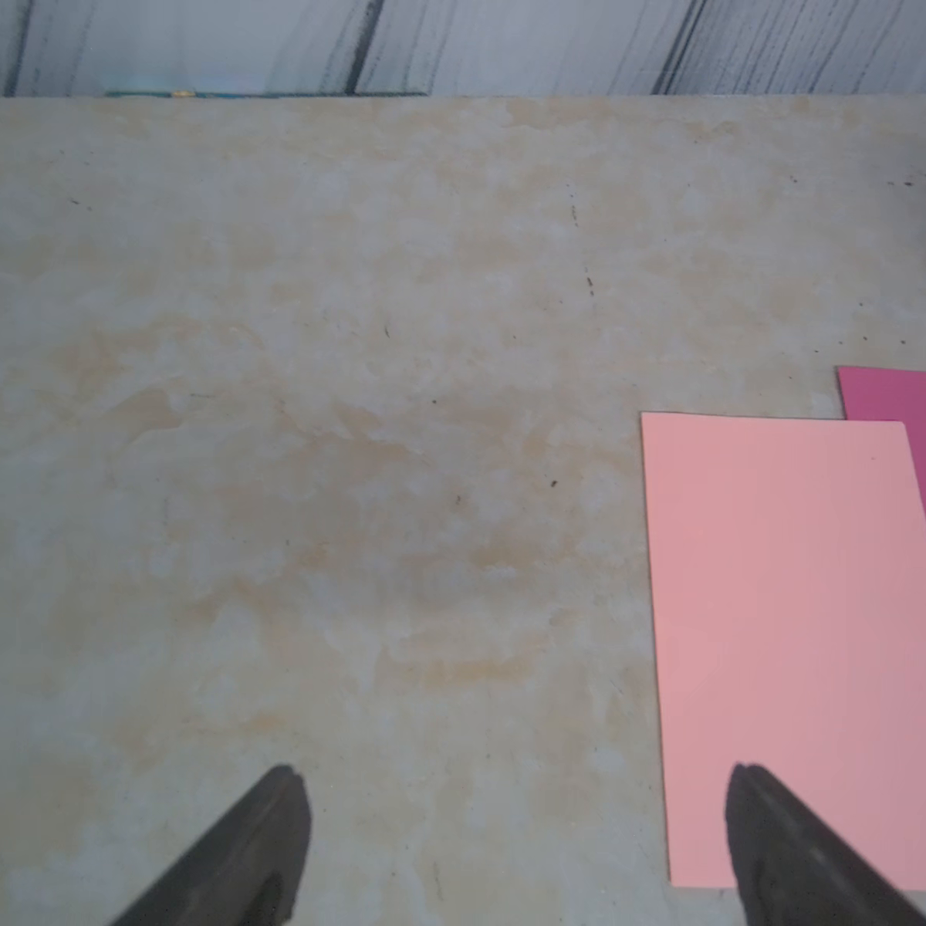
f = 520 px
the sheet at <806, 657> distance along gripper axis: 12.3 cm
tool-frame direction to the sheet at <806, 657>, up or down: down
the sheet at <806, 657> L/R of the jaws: right
